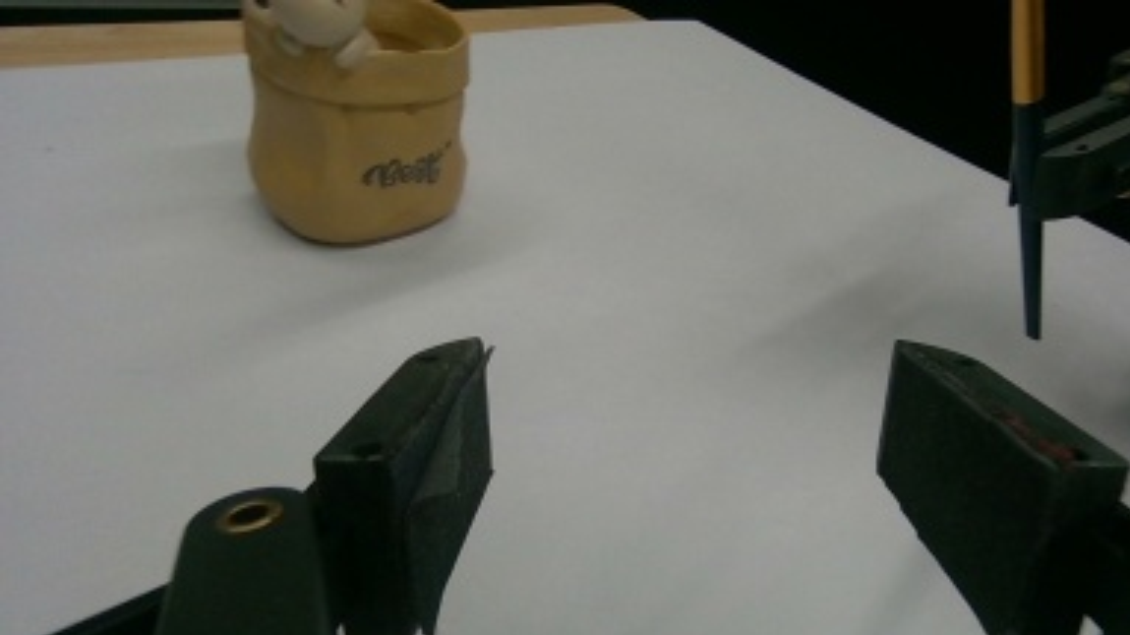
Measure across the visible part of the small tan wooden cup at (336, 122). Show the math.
Real span ≈ 7.5 cm
Opposite edges: (251, 125), (458, 120)
Span in pixels = √((458 − 251)² + (125 − 120)²) = 207 px
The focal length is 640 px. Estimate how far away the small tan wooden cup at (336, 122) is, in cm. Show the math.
Depth = focal length × real span / span in pixels = 640 × 7.5 / 207 = 23.2 cm
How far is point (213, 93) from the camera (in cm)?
32.6
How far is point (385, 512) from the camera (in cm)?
6.8
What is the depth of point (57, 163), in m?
0.26
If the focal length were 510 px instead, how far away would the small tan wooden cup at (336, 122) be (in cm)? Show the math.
Depth = focal length × real span / span in pixels = 510 × 7.5 / 207 = 18.5 cm
